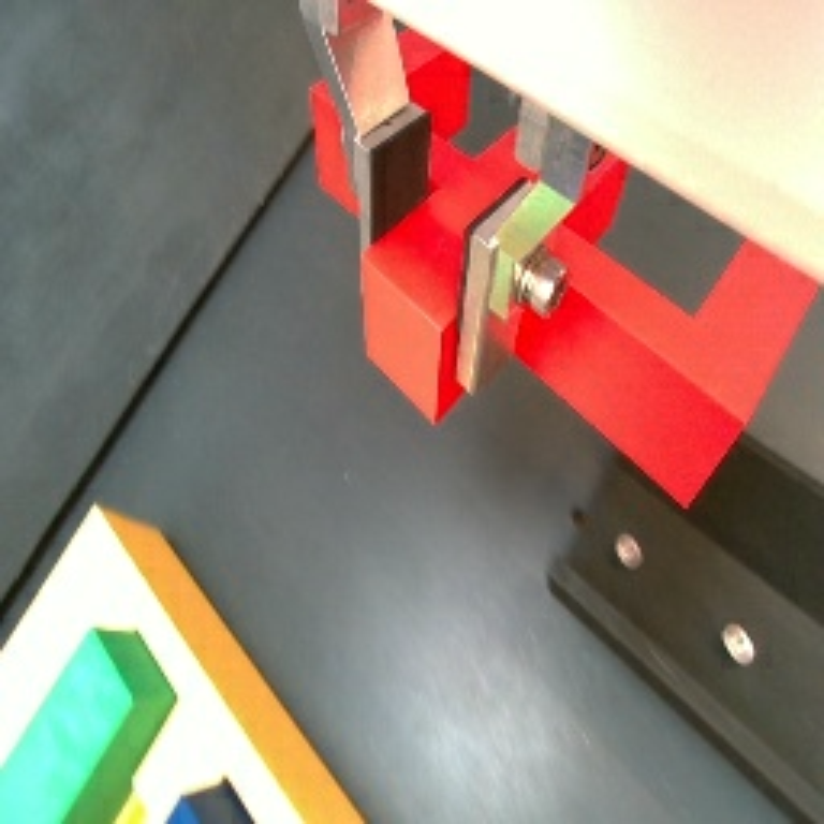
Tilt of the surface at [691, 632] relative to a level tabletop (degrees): 0
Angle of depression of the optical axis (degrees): 64
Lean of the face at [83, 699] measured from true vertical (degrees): 88
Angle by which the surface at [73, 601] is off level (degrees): 1
